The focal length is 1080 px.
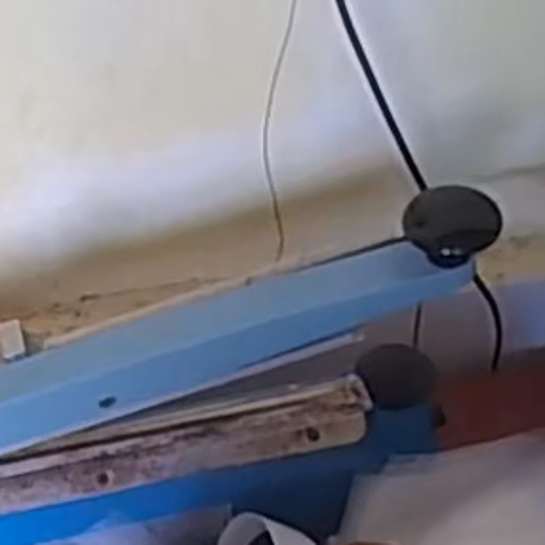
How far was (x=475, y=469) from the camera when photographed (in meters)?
0.65

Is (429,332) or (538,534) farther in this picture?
(429,332)

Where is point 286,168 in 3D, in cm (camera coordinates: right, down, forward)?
(0.8, -6.4, 69.4)

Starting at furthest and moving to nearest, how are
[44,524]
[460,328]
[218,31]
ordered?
[460,328]
[218,31]
[44,524]

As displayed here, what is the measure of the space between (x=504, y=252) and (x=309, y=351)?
24.3cm

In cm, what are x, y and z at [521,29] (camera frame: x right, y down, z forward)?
(14.7, -14.3, 69.7)

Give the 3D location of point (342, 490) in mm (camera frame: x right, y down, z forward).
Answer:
(39, 122, 599)

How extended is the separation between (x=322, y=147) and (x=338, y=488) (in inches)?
8.55

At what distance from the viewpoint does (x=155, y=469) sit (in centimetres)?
56.8

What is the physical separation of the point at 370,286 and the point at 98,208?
20.4 cm

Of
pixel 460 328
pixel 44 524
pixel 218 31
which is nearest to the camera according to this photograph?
pixel 44 524

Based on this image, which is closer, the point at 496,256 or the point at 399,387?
the point at 399,387

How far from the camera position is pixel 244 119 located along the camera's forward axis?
2.173ft

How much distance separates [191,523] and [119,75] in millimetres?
256

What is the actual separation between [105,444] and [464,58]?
1.067 feet

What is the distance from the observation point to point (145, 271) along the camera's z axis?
708mm

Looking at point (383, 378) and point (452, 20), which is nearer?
point (383, 378)

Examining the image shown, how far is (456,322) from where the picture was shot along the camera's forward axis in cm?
74.1

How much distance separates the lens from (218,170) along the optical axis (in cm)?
67.9

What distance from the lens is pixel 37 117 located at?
627mm

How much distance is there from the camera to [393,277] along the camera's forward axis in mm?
545

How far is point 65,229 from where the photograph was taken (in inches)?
26.40

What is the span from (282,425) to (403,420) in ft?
0.22
